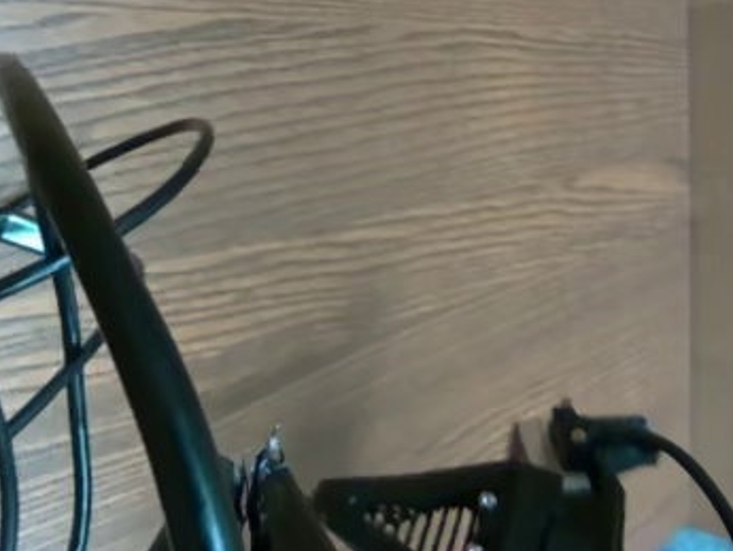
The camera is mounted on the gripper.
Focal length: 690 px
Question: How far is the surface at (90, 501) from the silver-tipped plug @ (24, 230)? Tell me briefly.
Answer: approx 13.1 centimeters

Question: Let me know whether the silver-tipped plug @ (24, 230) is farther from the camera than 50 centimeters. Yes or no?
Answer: No.

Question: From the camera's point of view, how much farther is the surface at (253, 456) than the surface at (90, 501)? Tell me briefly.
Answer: Approximately 7.4 centimeters.

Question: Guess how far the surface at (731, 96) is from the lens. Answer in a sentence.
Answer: It's 77.1 centimeters away.

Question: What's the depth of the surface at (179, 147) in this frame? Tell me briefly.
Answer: Roughly 33.5 centimeters.

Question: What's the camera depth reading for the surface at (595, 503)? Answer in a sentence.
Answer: I'd say 26.4 centimeters.

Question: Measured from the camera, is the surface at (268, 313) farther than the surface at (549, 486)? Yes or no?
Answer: Yes.

